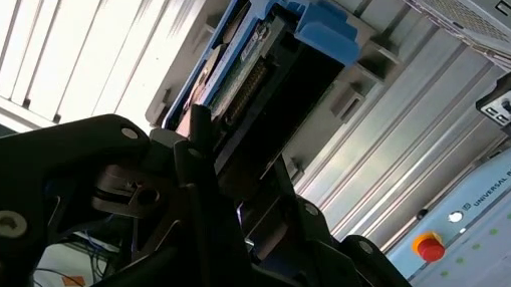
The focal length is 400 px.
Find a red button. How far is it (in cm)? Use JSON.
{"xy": [430, 249], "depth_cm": 49.3}
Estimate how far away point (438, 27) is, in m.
0.414
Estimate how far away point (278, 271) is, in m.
0.114
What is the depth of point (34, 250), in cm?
6.9
